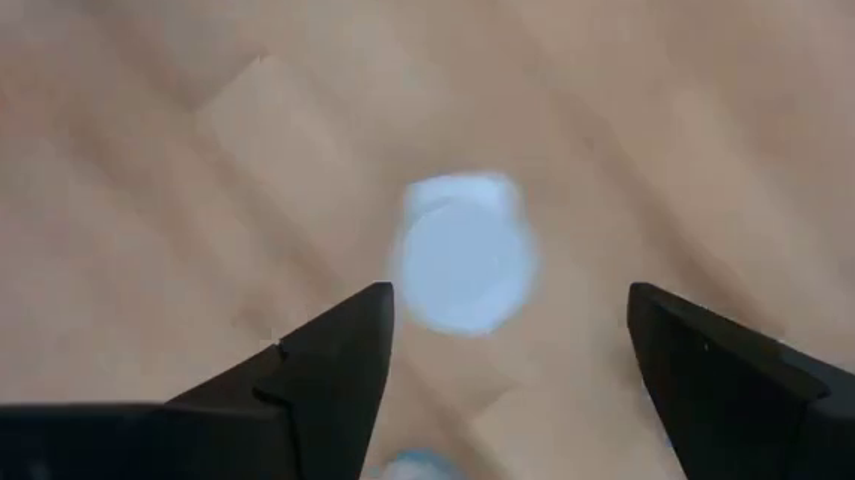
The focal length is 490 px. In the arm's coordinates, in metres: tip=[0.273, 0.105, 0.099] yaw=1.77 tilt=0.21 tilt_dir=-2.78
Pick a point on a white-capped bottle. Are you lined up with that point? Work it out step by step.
White-capped bottle: pixel (463, 251)
Where the gripper would land: (510, 266)
Offset right in the image ≈ -0.013 m
Offset up in the image ≈ 0.005 m
Image right, in the arm's axes = (cos(yaw), sin(yaw)) = (cos(1.77), sin(1.77)) = (-0.198, 0.980)
Image up, in the arm's axes = (-sin(yaw), cos(yaw)) = (-0.980, -0.198)
Move = offset right × image right + offset up × image up = -0.013 × (-0.198, 0.980) + 0.005 × (-0.980, -0.198) = (-0.002, -0.014) m
New position = tip + move = (0.273, 0.105) + (-0.002, -0.014) = (0.271, 0.091) m
Length of the move = √((-0.002)² + (-0.014)²) = 0.014 m
Lined up (within 0.02 m)? 0.014 < 0.02, so yes
